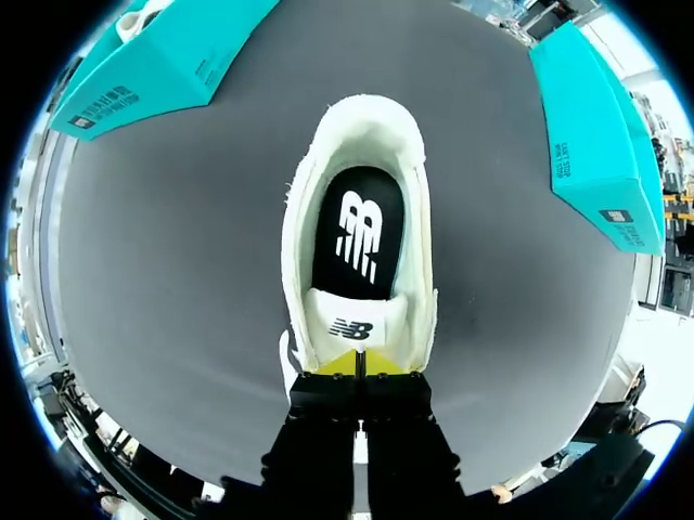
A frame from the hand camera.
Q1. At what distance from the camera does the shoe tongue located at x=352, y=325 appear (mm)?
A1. About 114 mm.

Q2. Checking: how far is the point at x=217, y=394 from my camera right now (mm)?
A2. Its depth is about 198 mm.

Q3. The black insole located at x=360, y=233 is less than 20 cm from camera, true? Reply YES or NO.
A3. YES

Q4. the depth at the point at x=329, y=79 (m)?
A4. 0.168 m from the camera.

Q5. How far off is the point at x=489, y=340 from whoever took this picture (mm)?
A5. Roughly 223 mm.

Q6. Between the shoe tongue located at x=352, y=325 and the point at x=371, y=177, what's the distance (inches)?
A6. Estimated: 3.8 in.

